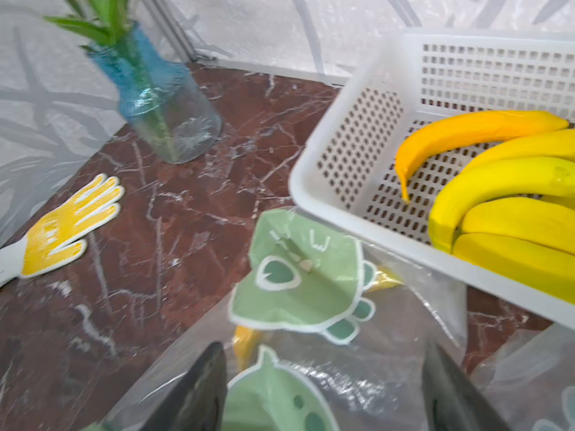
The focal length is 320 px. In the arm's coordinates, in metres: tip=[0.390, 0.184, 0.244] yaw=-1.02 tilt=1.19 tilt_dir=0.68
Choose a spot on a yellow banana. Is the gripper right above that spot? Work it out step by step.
Yellow banana: at (543, 175)
Going straight down, the gripper lands at: (404, 427)
Offset right in the image ~ 0.156 m
Offset up in the image ~ 0.168 m
Image right, in the arm's axes = (cos(yaw), sin(yaw)) = (cos(-1.02), sin(-1.02)) = (0.523, -0.852)
Image up, in the arm's axes = (-sin(yaw), cos(yaw)) = (0.852, 0.523)
Move = offset right * image right + offset up * image up = 0.156 * (0.523, -0.852) + 0.168 * (0.852, 0.523) = (0.225, -0.045) m
Target = tip + move = (0.390, 0.184) + (0.225, -0.045) = (0.615, 0.139) m
Length of the move = sqrt(0.225**2 + (-0.045)**2) = 0.229 m
Lined up (within 0.02 m)? 0.229 >= 0.02, so no
